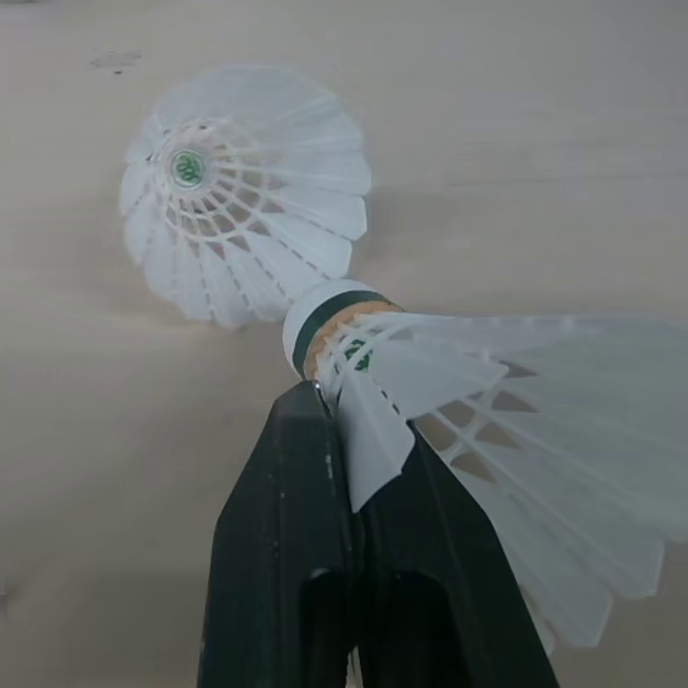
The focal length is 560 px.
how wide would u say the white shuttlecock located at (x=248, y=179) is 2.6in.
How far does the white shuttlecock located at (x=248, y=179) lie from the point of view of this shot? 5.8in.
